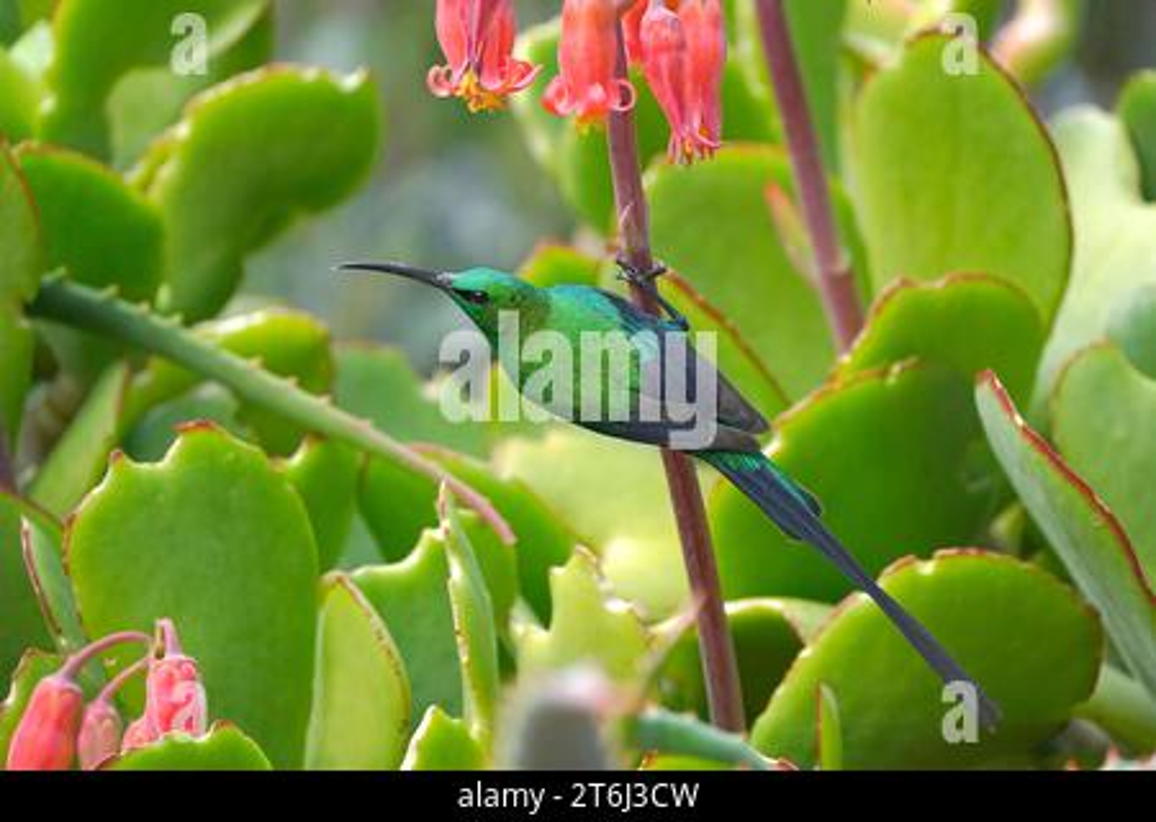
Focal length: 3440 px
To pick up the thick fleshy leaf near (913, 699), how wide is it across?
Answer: Probably around 6.6 centimeters.
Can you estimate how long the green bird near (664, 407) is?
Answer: Estimated 21.1 centimeters.
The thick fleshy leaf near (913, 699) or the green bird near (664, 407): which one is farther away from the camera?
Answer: It's the thick fleshy leaf.
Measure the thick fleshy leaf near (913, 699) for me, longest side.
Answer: 11.2 centimeters, roughly.
